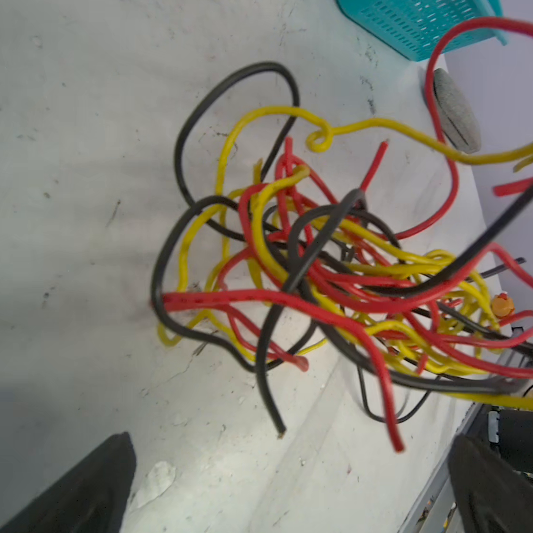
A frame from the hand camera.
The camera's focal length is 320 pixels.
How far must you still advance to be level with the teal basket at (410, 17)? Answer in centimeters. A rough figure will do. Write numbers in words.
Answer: Thirty-four centimetres.
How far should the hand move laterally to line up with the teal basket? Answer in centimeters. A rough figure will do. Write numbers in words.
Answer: Right by twelve centimetres.
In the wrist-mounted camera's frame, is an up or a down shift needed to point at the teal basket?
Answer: Up.
